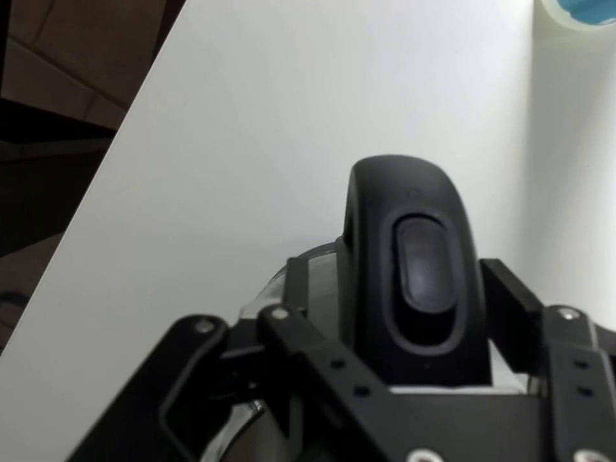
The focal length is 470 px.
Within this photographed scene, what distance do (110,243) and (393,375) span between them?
0.874 feet

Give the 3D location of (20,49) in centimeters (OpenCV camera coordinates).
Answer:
(-62.7, -39.5, 102.4)

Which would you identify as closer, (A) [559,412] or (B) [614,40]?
(A) [559,412]

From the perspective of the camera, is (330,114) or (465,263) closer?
(465,263)

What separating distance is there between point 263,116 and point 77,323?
20.8 centimetres

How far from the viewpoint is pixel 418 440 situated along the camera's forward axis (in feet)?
0.237

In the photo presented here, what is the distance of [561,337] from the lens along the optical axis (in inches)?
4.41

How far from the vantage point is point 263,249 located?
33.5cm

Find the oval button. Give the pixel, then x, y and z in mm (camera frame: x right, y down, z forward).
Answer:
(428, 266), at (37, 11, 144)

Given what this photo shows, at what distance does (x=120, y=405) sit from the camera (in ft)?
0.292

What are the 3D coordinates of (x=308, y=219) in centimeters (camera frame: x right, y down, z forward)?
(0.0, -0.8, 32.9)

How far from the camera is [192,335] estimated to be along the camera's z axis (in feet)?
0.363

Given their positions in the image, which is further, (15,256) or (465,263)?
(15,256)

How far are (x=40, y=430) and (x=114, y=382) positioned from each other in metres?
0.076

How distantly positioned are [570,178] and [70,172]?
520 millimetres

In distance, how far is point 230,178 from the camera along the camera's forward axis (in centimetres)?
32.5

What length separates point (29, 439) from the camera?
37.3cm

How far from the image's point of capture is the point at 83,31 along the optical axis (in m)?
1.015
